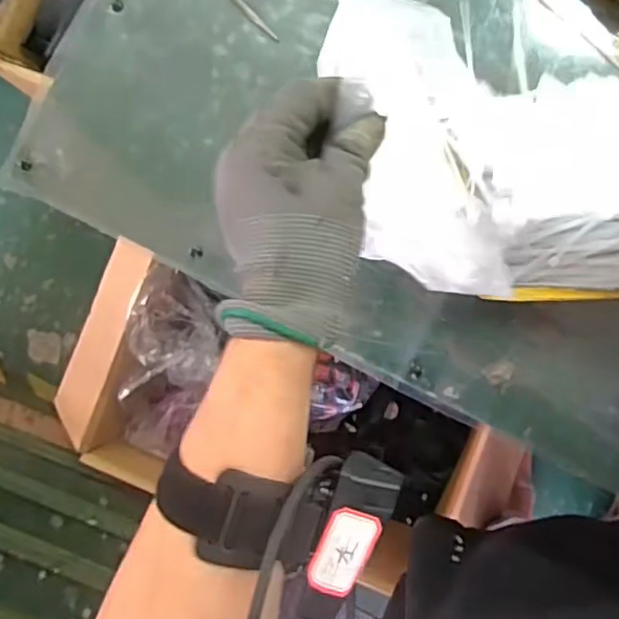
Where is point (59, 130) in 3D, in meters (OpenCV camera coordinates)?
(-0.201, -0.153, 0.544)

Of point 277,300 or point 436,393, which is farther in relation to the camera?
point 436,393

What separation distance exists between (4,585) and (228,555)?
80.8 centimetres

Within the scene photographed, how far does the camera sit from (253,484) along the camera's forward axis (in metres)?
0.287

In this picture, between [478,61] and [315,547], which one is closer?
[315,547]

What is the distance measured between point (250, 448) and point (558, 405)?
0.265 m

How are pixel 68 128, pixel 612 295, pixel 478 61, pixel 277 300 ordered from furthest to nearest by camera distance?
pixel 68 128
pixel 478 61
pixel 612 295
pixel 277 300

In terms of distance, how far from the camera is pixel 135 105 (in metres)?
0.525

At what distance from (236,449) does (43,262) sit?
1.315m

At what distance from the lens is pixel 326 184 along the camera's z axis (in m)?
0.291

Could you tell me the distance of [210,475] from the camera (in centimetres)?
28.7

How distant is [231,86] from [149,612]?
374 millimetres

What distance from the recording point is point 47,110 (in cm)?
54.7

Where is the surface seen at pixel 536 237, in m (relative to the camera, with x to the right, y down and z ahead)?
(0.165, -0.052, 0.425)

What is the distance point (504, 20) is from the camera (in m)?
0.443

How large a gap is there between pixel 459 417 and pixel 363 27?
287mm

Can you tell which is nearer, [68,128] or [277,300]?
[277,300]

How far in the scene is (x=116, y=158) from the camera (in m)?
0.537

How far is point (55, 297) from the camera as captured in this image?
1.466 metres

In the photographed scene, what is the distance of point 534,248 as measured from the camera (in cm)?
42.8

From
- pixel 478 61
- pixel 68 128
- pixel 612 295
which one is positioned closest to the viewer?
pixel 612 295

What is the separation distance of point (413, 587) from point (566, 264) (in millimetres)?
347

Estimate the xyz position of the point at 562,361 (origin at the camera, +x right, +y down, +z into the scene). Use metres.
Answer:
(0.191, 0.037, 0.451)
